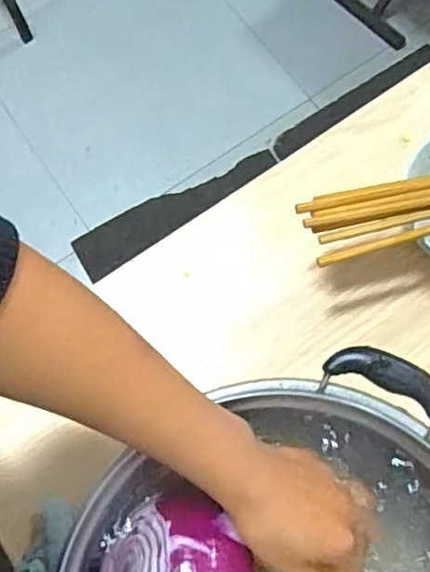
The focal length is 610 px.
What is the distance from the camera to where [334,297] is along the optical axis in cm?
52.8

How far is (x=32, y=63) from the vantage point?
4.952 feet

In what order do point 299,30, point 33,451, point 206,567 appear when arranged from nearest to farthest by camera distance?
1. point 206,567
2. point 33,451
3. point 299,30

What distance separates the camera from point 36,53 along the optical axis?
150.7cm

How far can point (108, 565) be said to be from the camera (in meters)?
0.378

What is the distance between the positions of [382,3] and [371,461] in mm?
1338

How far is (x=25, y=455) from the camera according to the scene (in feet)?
1.634

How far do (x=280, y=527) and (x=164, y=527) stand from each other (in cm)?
6.8

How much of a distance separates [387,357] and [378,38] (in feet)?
4.071

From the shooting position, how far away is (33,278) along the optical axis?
0.265m

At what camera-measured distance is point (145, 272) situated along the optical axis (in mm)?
532

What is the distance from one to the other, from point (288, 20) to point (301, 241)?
3.730ft

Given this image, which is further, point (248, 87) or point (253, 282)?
point (248, 87)

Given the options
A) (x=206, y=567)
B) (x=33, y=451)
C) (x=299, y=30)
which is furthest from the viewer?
(x=299, y=30)

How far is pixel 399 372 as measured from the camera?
390 millimetres

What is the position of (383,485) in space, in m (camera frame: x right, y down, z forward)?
(0.110, 0.130, 0.396)

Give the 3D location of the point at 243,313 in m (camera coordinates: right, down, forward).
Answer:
(0.025, 0.024, 0.523)

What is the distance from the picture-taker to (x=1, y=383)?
0.284 meters

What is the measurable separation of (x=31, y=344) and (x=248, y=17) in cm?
142.9

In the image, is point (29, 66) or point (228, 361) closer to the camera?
point (228, 361)

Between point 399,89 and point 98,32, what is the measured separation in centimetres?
114.9

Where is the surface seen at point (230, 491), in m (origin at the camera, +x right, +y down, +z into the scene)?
(0.009, 0.114, 0.336)

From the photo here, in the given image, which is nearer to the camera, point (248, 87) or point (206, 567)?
point (206, 567)
